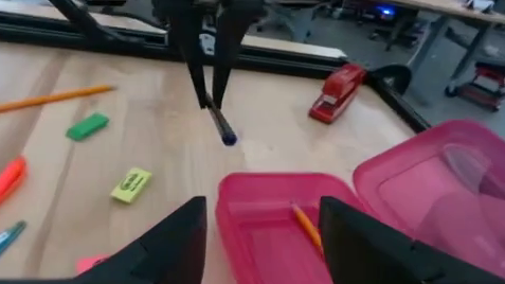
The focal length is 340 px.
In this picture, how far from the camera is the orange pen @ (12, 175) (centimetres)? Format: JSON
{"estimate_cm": 30.2}
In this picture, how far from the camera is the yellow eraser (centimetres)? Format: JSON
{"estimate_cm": 32.1}
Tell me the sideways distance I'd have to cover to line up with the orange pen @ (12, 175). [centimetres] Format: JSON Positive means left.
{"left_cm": 20.4}
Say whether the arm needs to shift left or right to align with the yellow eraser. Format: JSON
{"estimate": "left"}
